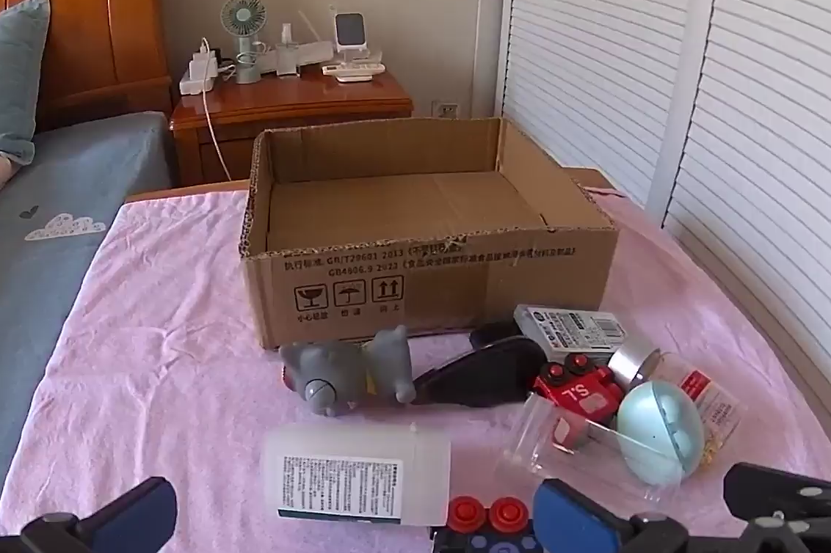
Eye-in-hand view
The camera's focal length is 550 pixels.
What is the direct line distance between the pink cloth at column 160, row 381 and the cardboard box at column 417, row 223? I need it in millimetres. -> 251 millimetres
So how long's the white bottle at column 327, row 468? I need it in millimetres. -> 81 millimetres
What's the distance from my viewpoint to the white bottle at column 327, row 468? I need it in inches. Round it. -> 9 inches
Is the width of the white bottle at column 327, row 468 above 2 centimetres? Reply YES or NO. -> YES
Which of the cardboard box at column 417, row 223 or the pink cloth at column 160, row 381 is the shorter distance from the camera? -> the pink cloth
